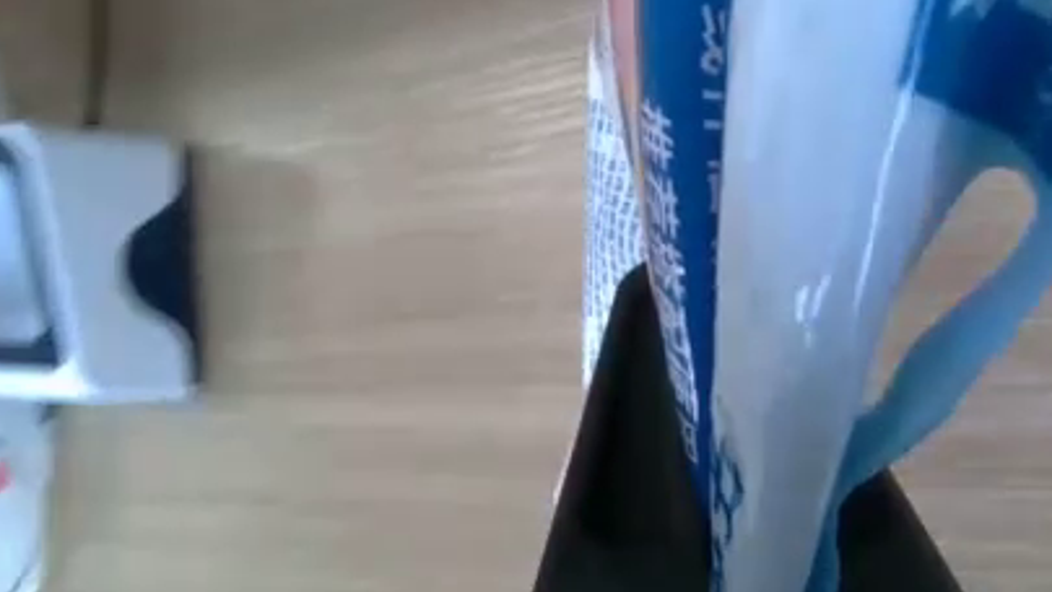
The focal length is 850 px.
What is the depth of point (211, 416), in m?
0.375
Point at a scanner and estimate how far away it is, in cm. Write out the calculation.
Location: (40, 263)
Endpoints: (37, 127), (51, 402)
Span in the image = √((51 − 37)² + (402 − 127)²) = 275 px
Actual span ≈ 10.6 cm
Depth = focal length × actual span / span in the image = 850 × 10.6 / 275 = 32.8 cm
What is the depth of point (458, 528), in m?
0.324
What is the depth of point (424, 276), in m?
0.327
